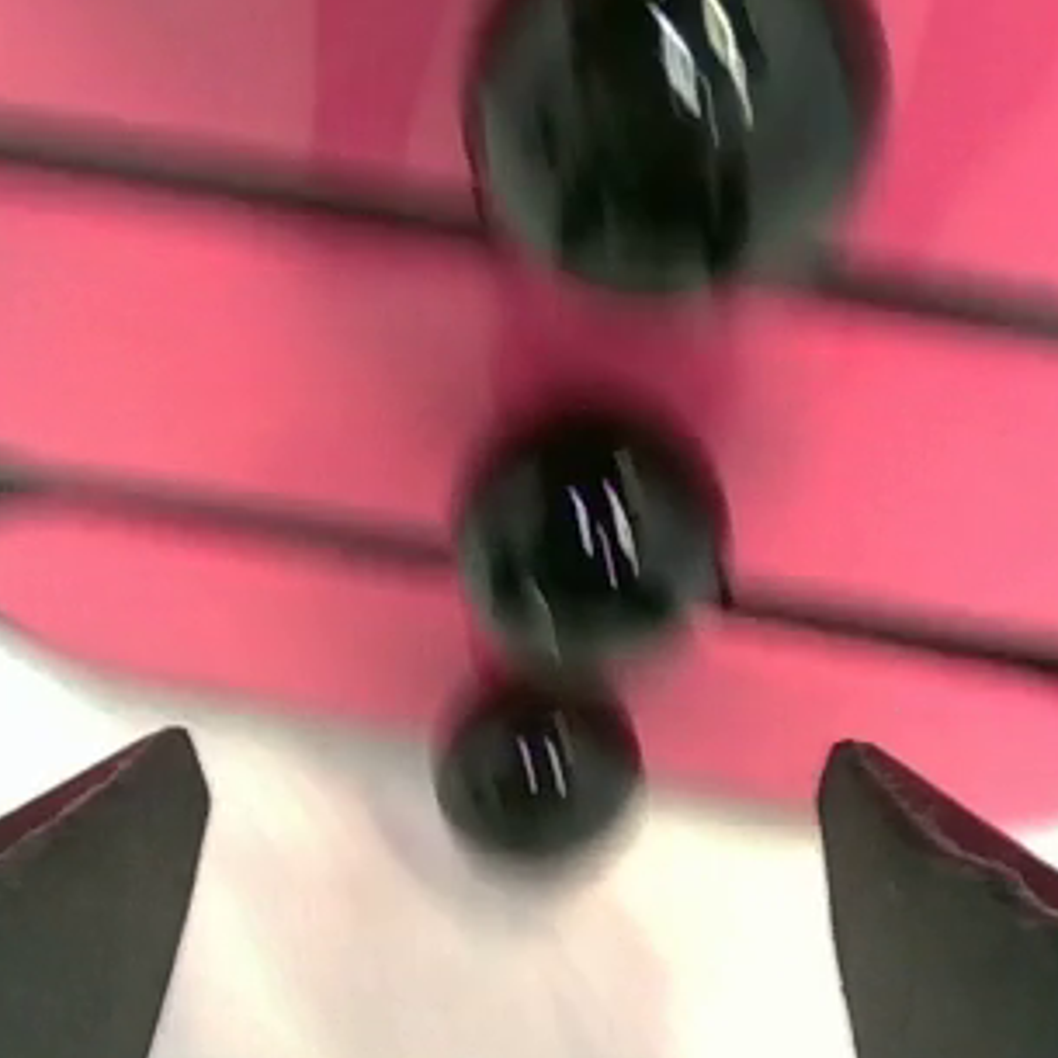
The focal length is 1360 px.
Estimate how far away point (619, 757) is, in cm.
19.0
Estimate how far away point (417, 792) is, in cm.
22.9
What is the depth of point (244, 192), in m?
0.128
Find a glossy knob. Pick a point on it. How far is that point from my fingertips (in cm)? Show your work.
Where the fingertips would meet: at (505, 775), depth ≈ 14.9 cm
Glossy knob: at (674, 74), depth ≈ 8.7 cm
Forward = object depth - fingertip depth = 8.7 - 14.9 = -6.2 cm
Right of the fingertips ≈ 1.3 cm
Down from the fingertips ≈ -5.2 cm
Distance = √(forward² + right² + down²) = √((-6.2)² + 1.3² + (-5.2)²) = 8.2 cm
